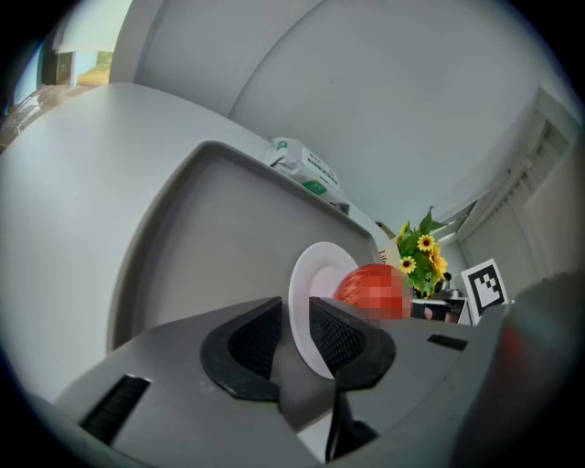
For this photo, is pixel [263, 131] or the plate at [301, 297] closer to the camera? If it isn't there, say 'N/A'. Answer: The plate at [301, 297].
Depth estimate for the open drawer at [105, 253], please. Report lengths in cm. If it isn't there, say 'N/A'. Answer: N/A
